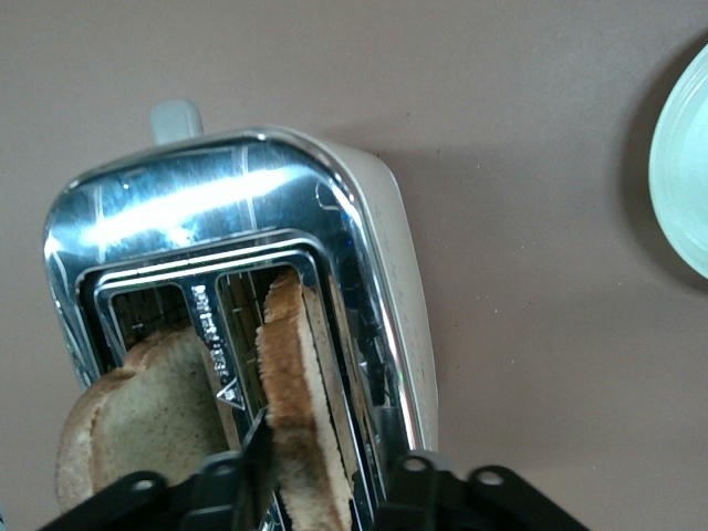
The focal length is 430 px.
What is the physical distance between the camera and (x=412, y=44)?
0.311 meters

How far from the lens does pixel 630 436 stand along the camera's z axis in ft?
1.144

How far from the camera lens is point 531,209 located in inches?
12.68

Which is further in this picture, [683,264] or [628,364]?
[628,364]

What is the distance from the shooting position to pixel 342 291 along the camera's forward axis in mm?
169

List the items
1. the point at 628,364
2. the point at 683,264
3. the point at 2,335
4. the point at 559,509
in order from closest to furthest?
the point at 559,509 < the point at 683,264 < the point at 628,364 < the point at 2,335

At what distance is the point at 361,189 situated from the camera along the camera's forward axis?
16.9 centimetres

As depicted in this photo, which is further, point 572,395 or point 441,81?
point 572,395

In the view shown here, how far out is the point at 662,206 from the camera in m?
0.288

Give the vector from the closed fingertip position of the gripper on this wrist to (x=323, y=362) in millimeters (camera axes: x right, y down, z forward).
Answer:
(-3, -25, 7)

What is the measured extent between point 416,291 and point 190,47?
0.857 ft

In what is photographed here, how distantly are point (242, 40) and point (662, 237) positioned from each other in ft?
1.141

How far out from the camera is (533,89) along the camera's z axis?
304 mm

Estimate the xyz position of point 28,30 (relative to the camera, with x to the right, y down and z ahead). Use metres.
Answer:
(-0.273, -0.199, 0.354)

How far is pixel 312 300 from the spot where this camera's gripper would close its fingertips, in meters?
0.051

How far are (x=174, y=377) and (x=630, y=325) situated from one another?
0.324 meters

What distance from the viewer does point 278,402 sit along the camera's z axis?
14.3 centimetres

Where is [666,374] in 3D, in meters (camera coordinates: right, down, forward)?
(0.242, 0.082, 0.333)

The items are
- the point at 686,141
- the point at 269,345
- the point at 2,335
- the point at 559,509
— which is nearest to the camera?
the point at 559,509

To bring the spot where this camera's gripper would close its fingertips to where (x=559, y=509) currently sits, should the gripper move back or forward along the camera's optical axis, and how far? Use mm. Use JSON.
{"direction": "back", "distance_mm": 67}

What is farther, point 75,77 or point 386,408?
point 75,77

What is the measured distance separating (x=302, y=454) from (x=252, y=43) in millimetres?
306

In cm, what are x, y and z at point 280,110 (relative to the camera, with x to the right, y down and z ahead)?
(-6.1, -12.6, 33.6)

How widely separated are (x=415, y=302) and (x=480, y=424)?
0.558ft

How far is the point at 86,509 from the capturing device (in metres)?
0.099

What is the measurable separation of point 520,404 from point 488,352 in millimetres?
54

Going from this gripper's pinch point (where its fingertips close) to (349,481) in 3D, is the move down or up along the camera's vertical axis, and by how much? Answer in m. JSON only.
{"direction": "down", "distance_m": 0.031}
